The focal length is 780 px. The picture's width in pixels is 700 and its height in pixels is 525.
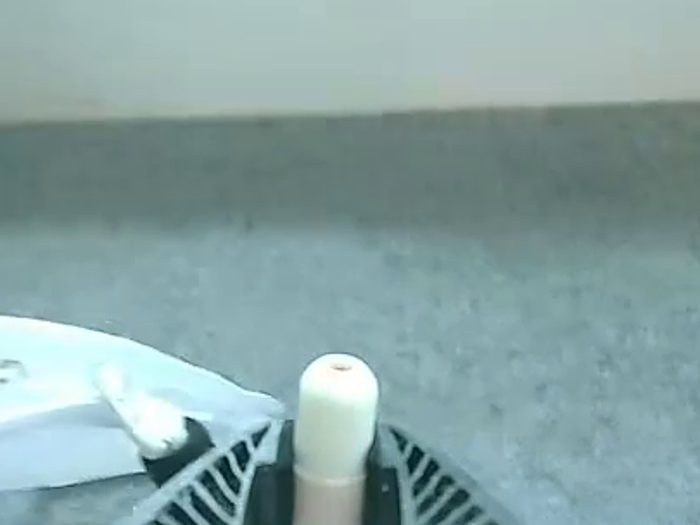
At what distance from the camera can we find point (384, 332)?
0.377 m

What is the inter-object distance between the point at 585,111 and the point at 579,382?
186 millimetres

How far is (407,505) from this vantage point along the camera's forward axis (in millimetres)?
107

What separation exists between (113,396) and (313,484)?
0.077 metres

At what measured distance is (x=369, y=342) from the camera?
1.231ft

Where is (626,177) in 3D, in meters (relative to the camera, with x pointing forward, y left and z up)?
(0.409, -0.146, 0.045)

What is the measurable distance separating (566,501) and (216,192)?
0.280 metres

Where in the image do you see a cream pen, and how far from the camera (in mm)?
(334, 399), 118 mm

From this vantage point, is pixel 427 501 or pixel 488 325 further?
pixel 488 325

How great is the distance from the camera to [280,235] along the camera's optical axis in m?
0.441

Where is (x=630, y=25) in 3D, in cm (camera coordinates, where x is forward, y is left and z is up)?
(42.2, -15.1, 12.8)

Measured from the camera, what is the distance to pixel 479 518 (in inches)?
3.96

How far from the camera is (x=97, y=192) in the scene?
507 millimetres

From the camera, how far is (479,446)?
0.324 metres

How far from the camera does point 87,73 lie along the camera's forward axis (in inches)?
20.97

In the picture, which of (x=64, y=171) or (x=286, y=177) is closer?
(x=286, y=177)

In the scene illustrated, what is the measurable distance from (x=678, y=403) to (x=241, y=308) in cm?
21.8

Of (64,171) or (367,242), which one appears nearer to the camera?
(367,242)
